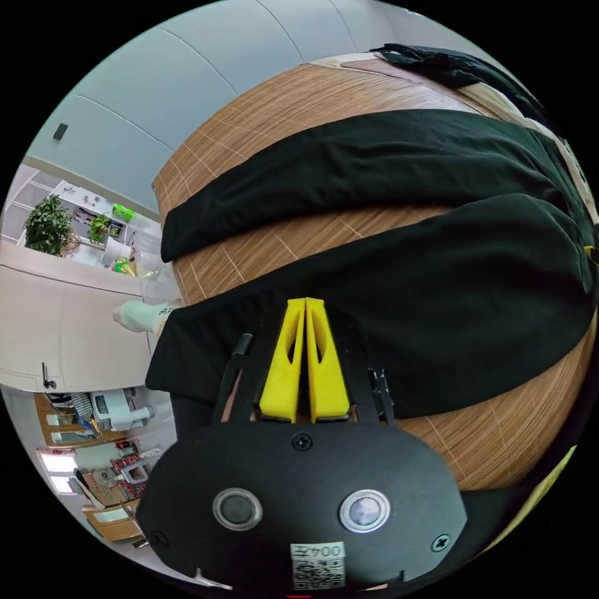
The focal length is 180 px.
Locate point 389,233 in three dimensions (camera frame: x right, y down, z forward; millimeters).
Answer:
(100, -83, 183)

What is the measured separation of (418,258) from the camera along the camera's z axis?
16.6cm

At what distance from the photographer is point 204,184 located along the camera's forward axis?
1.126 feet

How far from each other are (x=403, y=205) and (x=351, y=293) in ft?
0.484

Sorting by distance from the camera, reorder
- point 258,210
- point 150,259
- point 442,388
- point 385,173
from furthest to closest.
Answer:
point 150,259
point 258,210
point 385,173
point 442,388

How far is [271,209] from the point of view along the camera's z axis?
0.244 m

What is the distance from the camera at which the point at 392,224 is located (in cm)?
19.9

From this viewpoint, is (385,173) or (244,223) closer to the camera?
(385,173)

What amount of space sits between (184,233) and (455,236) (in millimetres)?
450

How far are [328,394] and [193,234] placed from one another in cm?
36.1

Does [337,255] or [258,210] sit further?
[258,210]

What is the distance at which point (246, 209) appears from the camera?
10.07 inches

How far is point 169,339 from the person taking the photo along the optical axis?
0.837 ft

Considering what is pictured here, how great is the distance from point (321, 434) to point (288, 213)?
263mm

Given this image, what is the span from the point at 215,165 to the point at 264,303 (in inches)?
16.91

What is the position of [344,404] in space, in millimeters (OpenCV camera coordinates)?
(16, 39, 62)

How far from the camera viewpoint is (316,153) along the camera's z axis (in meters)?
0.222

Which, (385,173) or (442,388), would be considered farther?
(385,173)

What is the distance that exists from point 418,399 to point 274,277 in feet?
0.752

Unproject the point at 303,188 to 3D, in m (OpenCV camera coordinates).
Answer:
(0.000, -0.170, 0.228)

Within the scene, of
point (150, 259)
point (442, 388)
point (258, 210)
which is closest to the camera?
point (442, 388)

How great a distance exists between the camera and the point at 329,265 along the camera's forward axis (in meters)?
0.197

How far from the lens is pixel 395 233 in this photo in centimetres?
17.9
